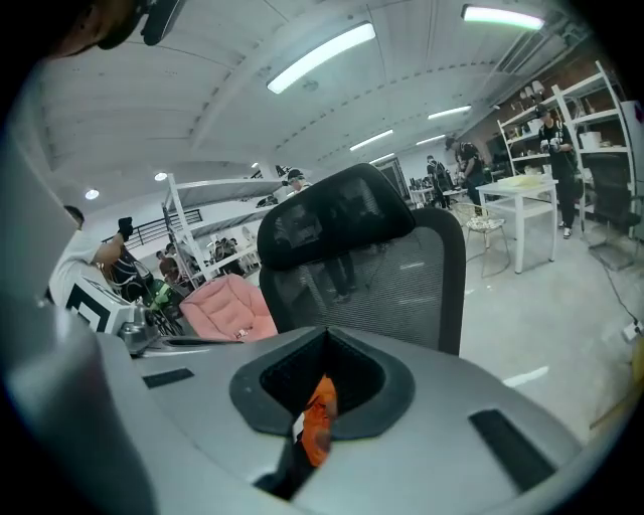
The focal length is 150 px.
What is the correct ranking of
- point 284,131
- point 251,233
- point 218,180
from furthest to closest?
point 251,233 → point 284,131 → point 218,180

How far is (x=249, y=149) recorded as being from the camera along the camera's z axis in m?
2.627

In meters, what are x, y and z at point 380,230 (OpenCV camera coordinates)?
(0.110, -0.042, 0.286)

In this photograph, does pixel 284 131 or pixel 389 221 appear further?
pixel 284 131

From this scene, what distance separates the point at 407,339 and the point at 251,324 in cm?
141.8

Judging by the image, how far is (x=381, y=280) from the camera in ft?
1.133

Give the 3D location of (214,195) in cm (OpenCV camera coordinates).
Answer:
(-151.0, -77.8, 176.0)

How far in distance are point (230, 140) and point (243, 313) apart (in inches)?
115.91

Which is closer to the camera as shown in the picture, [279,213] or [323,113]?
[279,213]

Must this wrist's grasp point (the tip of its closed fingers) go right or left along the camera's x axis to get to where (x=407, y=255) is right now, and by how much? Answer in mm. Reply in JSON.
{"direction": "right", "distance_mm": 190}

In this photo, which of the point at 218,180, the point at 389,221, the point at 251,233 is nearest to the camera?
the point at 389,221

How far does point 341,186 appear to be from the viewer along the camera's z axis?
11.91 inches

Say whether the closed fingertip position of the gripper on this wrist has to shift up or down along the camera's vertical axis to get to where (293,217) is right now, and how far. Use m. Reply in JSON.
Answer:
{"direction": "up", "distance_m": 0.138}

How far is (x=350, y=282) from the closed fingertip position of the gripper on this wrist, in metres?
0.284

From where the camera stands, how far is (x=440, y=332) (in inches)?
10.93

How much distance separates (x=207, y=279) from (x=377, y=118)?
4741 millimetres

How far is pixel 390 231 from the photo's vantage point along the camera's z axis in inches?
10.86

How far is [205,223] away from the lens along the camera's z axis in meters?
1.323

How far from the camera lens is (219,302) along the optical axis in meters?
1.212

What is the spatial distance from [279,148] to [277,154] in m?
0.194

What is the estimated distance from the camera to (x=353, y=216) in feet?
0.994

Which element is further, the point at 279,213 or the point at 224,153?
the point at 224,153

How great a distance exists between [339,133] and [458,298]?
452.3 centimetres

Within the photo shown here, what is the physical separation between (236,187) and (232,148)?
1283mm

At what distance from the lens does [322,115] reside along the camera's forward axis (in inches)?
97.25

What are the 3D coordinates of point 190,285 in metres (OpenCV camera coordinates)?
(-2.609, 0.646, 2.369)

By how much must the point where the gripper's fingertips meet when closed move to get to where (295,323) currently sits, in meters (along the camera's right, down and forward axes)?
(-0.081, 0.162, 0.323)
